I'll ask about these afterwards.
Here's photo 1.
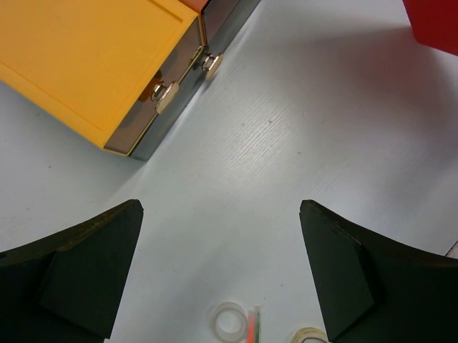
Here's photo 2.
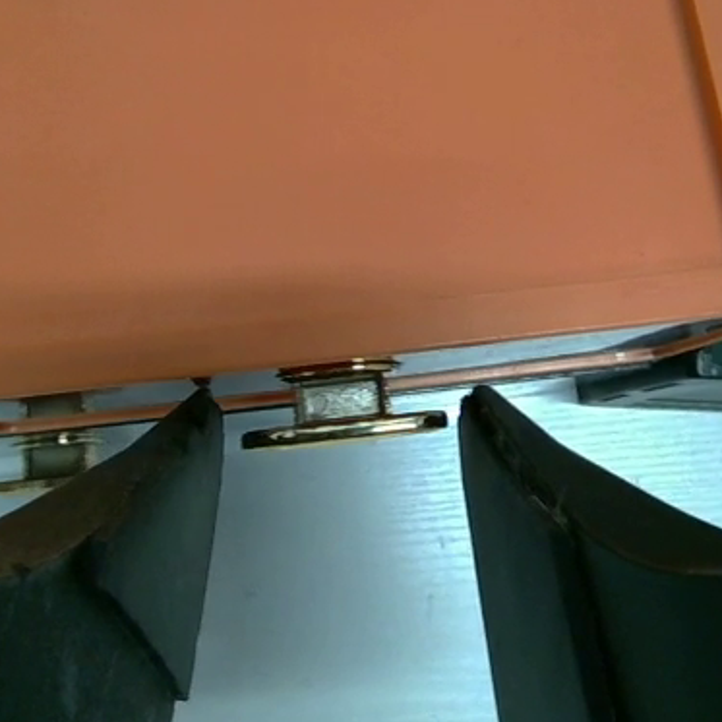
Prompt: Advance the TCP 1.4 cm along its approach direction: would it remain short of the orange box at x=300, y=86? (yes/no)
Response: Yes

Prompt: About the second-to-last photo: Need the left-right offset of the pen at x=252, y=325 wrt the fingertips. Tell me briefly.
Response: Just about 4.1 cm right.

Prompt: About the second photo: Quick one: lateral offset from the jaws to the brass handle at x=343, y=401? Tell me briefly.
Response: Around 0.1 cm right.

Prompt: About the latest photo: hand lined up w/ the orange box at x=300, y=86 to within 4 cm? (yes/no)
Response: No

